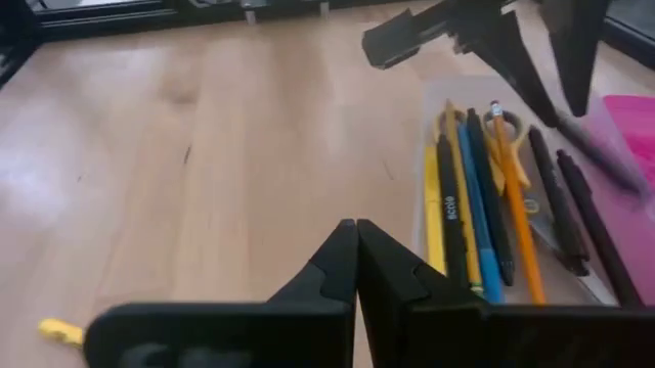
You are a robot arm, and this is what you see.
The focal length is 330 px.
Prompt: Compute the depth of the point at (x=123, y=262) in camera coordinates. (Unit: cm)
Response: Around 21.9 centimeters

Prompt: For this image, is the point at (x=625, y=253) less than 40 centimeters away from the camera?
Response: Yes

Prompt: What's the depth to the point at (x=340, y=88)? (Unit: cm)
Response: Around 35.0 centimeters

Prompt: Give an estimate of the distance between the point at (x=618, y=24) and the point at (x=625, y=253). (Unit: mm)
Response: Around 343 millimeters

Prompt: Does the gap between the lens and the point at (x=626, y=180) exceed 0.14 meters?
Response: Yes

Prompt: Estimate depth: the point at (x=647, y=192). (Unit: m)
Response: Around 0.190 meters

